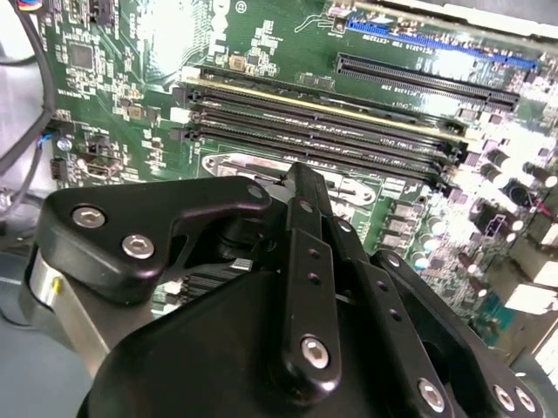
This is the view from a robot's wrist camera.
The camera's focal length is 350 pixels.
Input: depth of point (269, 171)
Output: 20.1 centimeters
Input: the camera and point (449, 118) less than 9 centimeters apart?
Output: no
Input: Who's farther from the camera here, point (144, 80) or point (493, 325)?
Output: point (493, 325)
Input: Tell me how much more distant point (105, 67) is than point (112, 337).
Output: 11.8 centimeters
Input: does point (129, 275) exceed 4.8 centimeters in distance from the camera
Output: yes
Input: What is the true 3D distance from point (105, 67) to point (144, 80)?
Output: 2.1 centimeters
